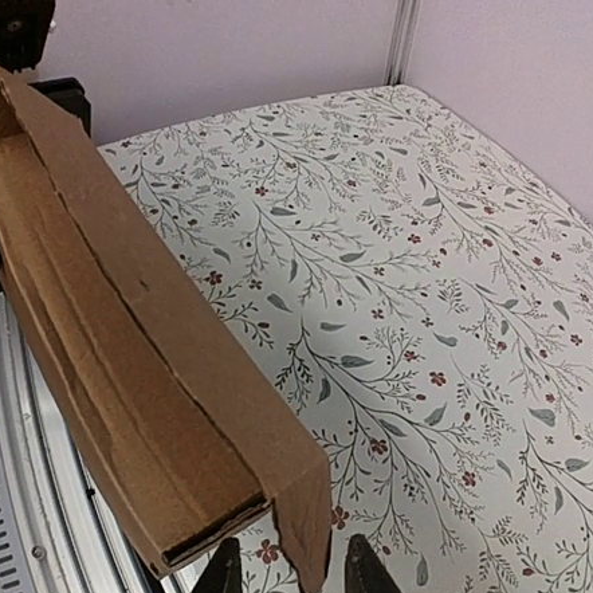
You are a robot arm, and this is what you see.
- Based on this wrist cam shot, is the cardboard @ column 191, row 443 left of where the TCP is now?
- Yes
- How much does the wrist need to advance for the fingertips to be even with the cardboard? (in centimeters) Reply in plain English.
- The fingertips would come level with the cardboard after a forward move of 2.5 cm.
- In the gripper frame, how far must I translate up or down so I'm aligned with the cardboard? (in centimeters) Reply in plain English.
- In the eye-in-hand camera, the up/down gap between the gripper's aim and the cardboard is 1.2 cm up.
